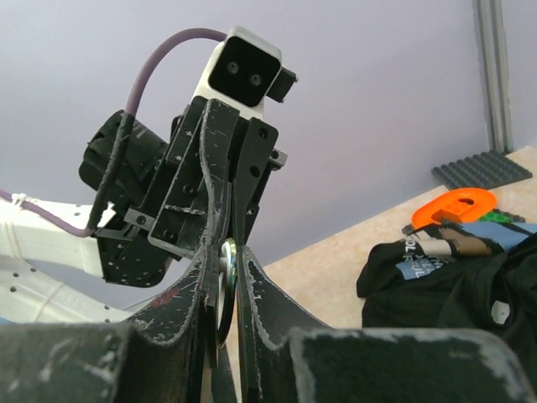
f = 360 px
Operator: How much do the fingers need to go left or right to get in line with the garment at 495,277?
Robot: 30.0 cm to the right
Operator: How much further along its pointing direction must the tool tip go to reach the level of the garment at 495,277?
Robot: Roughly 12.0 cm
